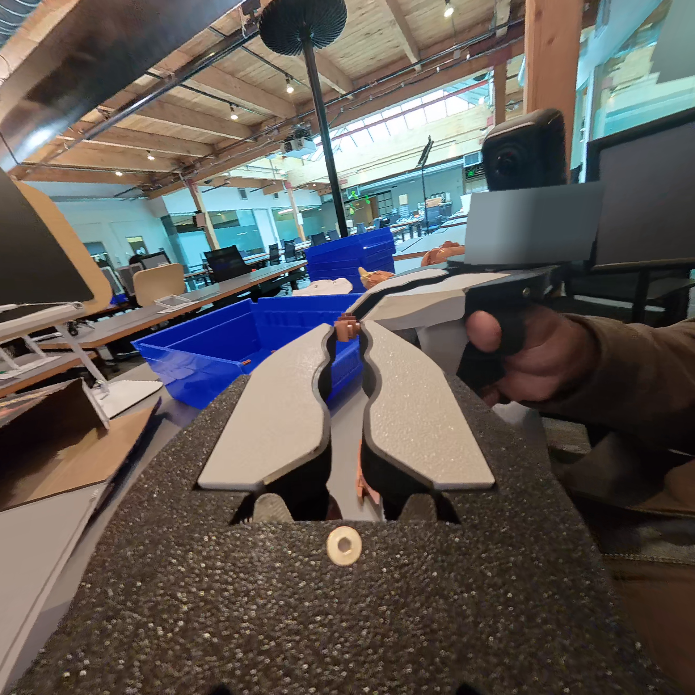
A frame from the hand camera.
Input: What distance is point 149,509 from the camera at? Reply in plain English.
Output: From where the picture was taken, point 149,509 is about 2.3 inches away.
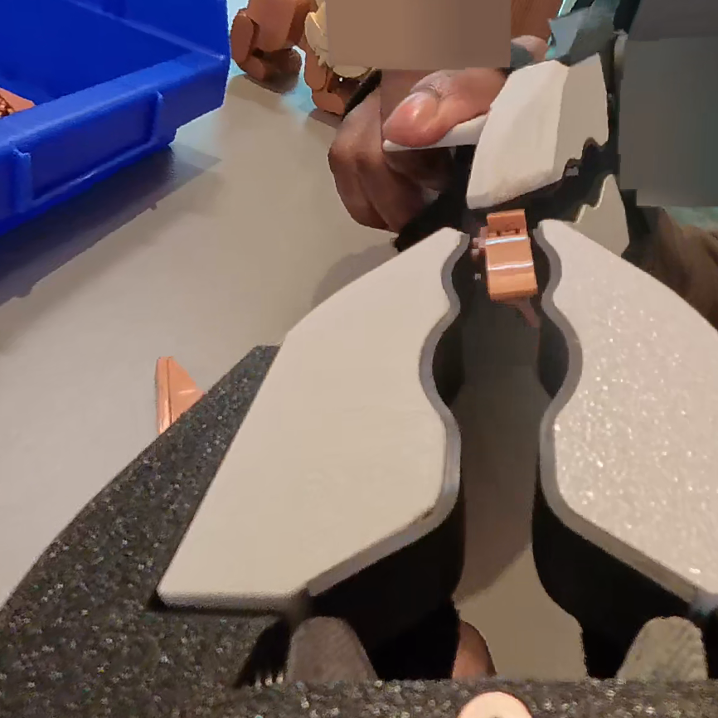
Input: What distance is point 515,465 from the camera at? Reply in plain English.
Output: From where the picture was taken, point 515,465 is about 9.4 inches away.
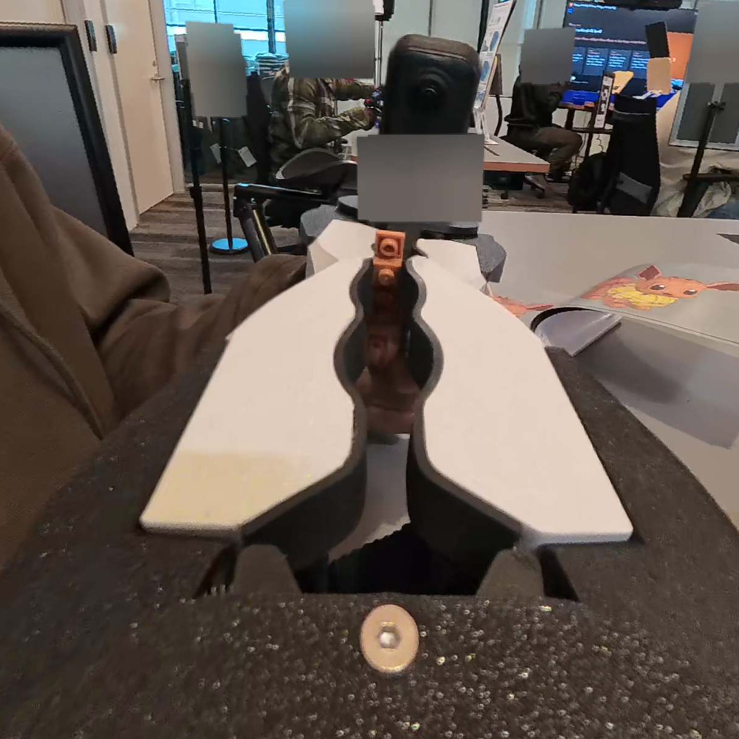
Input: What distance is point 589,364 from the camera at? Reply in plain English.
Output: From where the picture was taken, point 589,364 is about 14.5 inches away.
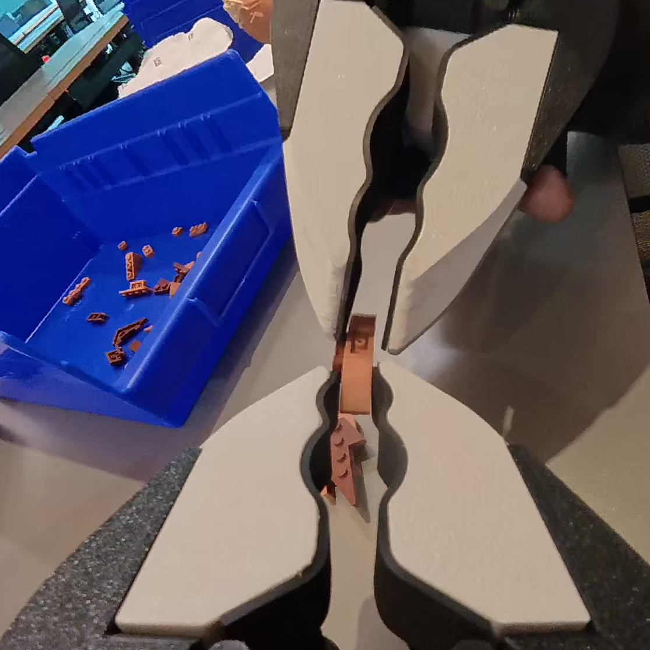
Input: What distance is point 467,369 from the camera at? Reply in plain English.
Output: From where the picture was taken, point 467,369 is about 8.1 inches away.
